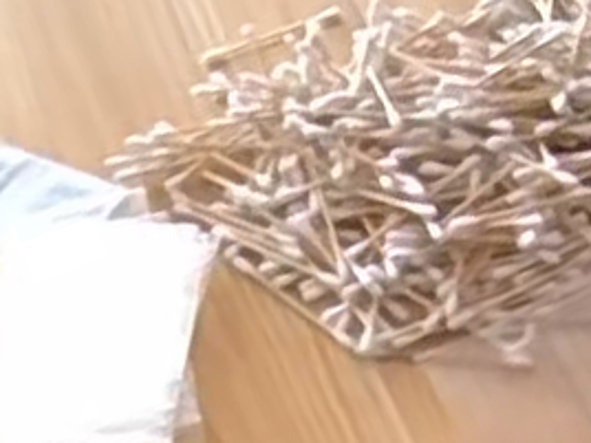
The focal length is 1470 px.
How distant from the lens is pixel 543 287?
589mm

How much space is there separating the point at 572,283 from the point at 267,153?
5.87 inches

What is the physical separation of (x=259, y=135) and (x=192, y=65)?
0.218ft

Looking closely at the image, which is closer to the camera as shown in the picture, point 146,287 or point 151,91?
point 146,287

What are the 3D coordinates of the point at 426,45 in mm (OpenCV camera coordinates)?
(61, -82, 686)

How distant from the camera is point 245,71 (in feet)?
2.25

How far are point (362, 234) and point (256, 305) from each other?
0.174 ft

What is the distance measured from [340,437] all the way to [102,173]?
0.18m

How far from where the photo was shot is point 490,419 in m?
0.56

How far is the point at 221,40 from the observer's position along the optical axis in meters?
0.73

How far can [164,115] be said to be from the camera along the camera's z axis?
0.70m

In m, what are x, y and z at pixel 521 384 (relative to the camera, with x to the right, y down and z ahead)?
(0.088, 0.064, 0.568)

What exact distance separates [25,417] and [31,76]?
8.30 inches

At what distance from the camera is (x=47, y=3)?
2.514ft

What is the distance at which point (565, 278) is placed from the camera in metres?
0.59

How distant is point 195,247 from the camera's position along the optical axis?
636 mm

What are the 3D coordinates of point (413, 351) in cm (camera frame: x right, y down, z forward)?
(4.7, 5.2, 58.3)

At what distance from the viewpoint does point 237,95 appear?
66.1 cm

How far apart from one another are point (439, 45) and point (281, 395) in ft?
0.63

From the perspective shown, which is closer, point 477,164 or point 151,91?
point 477,164
